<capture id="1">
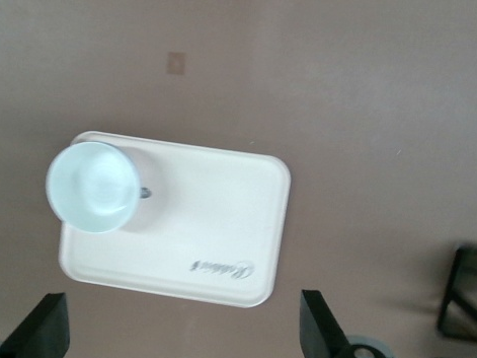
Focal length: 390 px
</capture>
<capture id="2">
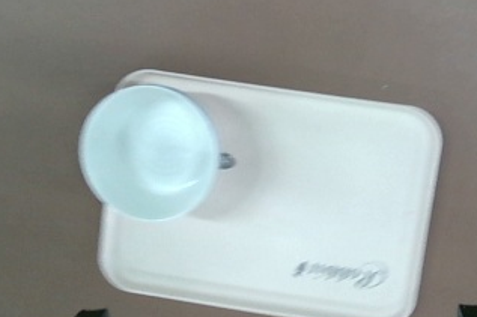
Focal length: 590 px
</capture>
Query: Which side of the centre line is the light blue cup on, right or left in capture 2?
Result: Left
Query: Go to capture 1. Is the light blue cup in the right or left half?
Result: Left
